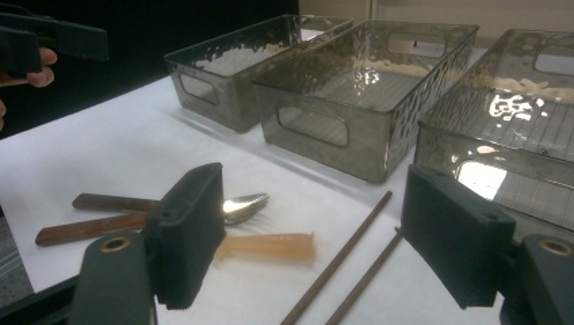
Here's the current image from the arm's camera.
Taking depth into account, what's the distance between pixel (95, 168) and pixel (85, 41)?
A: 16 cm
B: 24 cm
A
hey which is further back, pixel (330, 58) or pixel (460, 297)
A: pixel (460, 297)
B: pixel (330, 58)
B
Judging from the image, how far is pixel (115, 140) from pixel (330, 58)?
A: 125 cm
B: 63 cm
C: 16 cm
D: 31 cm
D
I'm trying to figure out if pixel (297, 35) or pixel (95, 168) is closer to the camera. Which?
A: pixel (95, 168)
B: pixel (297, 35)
A
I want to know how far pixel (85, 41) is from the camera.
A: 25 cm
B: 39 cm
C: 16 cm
A
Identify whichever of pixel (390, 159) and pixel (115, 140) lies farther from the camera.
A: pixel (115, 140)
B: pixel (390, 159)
A
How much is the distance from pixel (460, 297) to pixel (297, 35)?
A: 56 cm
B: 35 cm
A
